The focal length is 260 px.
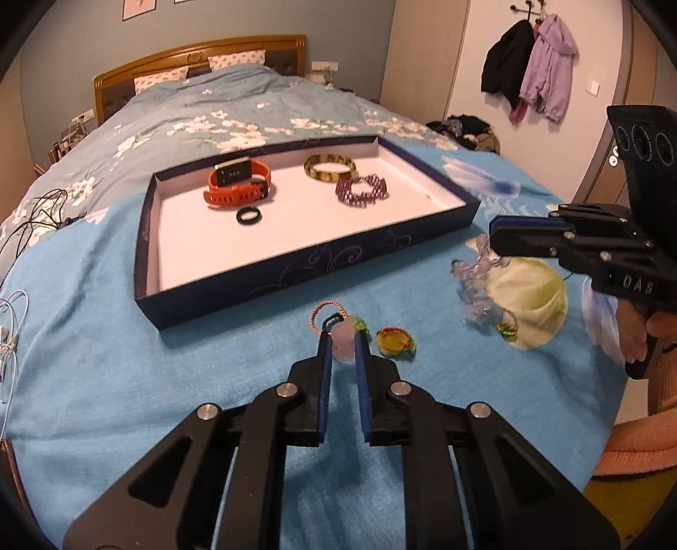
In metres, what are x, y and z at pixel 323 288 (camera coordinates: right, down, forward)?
(-0.012, 0.011, 0.173)

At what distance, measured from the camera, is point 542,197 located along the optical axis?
36.2 centimetres

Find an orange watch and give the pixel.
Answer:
(237,186)

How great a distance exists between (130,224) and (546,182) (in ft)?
5.89

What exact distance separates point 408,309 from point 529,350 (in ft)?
0.34

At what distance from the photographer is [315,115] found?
0.83 m

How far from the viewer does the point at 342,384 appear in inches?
5.10

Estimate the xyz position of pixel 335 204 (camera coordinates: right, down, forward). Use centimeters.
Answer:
(-0.5, -6.5, 24.2)

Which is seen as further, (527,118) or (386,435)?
(527,118)

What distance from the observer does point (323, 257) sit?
166 millimetres

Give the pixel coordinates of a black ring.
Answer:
(249, 215)

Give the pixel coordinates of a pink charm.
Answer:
(344, 338)

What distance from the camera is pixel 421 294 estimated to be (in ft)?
0.59

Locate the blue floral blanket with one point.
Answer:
(105, 338)

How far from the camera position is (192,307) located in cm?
13.6

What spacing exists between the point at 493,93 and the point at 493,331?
177.4cm

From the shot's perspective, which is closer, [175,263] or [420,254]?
[175,263]

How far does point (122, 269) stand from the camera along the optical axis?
157mm

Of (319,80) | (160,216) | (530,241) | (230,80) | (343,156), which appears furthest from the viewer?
(319,80)

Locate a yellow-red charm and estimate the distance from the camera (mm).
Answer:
(395, 342), 143 mm

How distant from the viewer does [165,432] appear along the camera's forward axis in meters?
0.09

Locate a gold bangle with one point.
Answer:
(330, 167)
